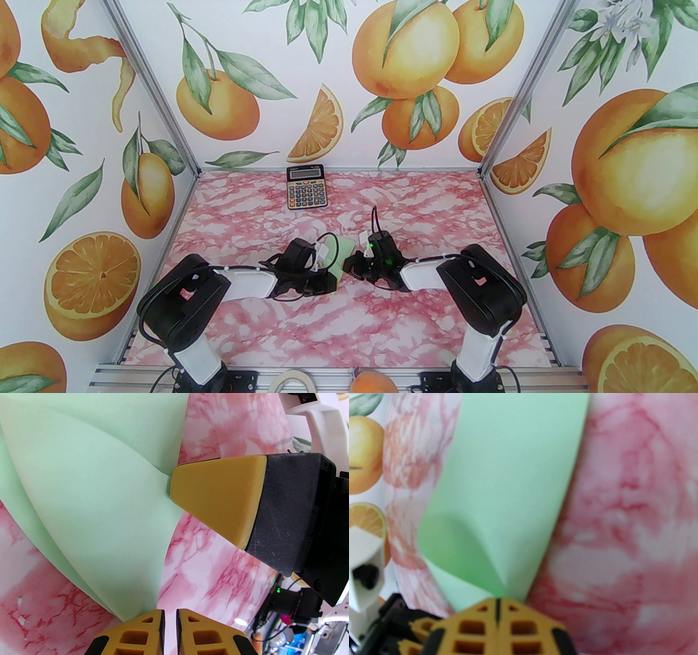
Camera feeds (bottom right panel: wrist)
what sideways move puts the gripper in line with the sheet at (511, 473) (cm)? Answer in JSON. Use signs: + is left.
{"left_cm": -0.2}
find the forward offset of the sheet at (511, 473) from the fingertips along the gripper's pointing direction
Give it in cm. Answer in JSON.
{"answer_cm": 2.7}
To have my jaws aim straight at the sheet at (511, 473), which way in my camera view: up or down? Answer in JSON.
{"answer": "up"}
